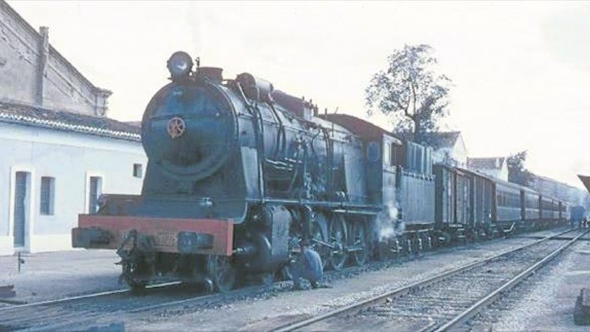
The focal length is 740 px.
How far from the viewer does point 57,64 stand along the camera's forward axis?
1283 inches

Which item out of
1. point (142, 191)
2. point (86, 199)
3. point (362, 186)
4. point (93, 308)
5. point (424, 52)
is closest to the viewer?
point (93, 308)

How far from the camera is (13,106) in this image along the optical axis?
890 inches

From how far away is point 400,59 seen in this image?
4959 centimetres

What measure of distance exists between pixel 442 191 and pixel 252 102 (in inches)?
521

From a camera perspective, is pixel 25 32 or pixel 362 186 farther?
pixel 25 32

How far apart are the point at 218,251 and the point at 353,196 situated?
6308 millimetres

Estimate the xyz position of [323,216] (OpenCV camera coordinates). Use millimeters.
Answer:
(577, 1032, 14930)

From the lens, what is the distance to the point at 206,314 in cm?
988

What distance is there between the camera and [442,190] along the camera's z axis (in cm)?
2462

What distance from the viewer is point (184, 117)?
12.2m

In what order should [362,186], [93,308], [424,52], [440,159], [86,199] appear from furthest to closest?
1. [424,52]
2. [440,159]
3. [86,199]
4. [362,186]
5. [93,308]

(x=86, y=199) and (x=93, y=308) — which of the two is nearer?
(x=93, y=308)

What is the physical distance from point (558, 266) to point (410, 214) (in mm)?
4102

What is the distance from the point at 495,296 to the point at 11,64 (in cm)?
2443

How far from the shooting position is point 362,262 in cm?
1781

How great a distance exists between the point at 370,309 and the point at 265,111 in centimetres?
426

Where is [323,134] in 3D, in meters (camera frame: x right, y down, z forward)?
(0.60, -0.66, 15.48)

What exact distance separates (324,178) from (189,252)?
16.8 feet

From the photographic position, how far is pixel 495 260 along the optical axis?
2086 cm

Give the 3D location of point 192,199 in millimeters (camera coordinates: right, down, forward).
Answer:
(-1671, 548, 12047)

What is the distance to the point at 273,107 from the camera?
44.7 feet

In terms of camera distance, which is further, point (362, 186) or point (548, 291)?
point (362, 186)
